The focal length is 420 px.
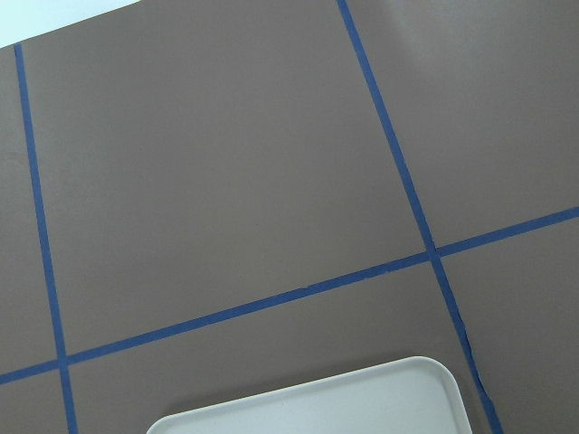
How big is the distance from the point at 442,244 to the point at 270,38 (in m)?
0.30

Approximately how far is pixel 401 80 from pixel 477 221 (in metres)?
0.17

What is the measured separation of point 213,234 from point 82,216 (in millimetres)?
155

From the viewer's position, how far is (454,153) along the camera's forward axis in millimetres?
442

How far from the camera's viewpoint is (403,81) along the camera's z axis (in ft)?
1.53

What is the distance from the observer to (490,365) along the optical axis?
0.40m

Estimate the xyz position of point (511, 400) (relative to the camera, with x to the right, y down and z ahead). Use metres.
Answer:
(0.206, 0.169, 0.389)

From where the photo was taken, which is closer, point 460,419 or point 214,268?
point 460,419

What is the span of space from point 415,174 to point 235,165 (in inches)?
7.66

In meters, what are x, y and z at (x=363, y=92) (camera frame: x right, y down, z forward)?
(0.081, -0.141, 0.468)

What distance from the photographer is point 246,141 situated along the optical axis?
472mm

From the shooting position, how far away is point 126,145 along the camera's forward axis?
0.49m

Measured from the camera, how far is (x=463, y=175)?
1.433ft

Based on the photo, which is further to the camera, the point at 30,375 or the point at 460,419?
the point at 30,375

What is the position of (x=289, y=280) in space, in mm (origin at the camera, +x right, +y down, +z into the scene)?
(-1, 63, 434)

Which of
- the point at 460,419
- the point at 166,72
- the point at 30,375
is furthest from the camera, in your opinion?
the point at 166,72

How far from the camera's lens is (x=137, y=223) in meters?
0.47

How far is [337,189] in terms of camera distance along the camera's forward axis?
0.45 metres

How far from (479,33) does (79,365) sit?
1.846 ft

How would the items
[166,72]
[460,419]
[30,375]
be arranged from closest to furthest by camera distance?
[460,419] → [30,375] → [166,72]

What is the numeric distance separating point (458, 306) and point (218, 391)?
9.90 inches

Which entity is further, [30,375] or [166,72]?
[166,72]

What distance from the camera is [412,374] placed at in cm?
40.1
